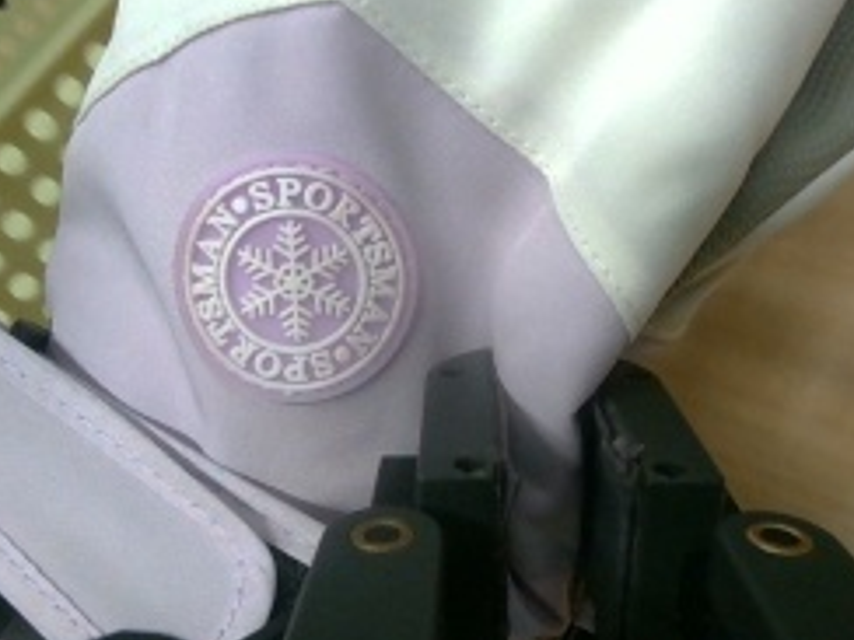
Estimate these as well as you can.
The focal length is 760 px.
To fit around the round snowflake badge, the fingers should spread twenty-eight millimetres.
In this image, the depth of the round snowflake badge is roughly ninety-three millimetres.
